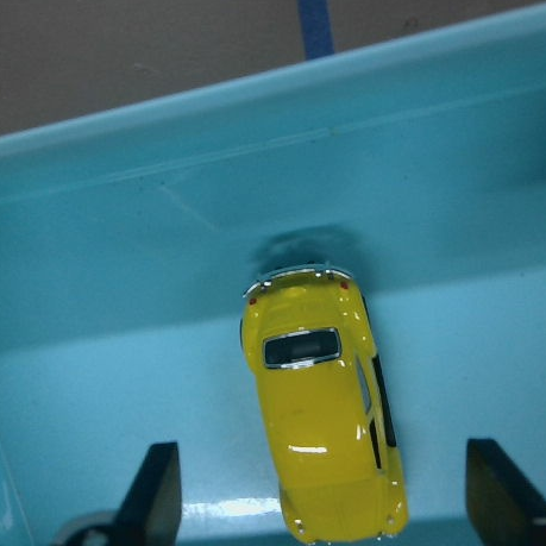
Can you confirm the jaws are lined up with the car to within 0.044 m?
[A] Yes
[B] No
[A] Yes
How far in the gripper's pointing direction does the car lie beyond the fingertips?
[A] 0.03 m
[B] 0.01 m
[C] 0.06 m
[A] 0.03 m
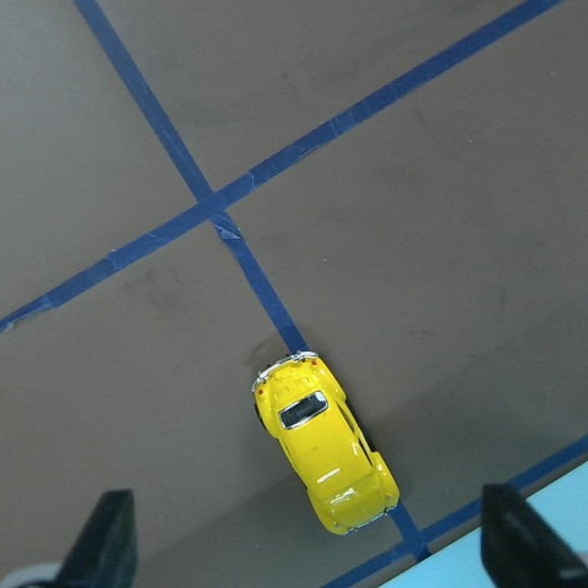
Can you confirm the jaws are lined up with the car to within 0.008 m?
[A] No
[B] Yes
[A] No
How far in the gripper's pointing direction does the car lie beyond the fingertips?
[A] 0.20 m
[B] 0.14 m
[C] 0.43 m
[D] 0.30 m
[B] 0.14 m
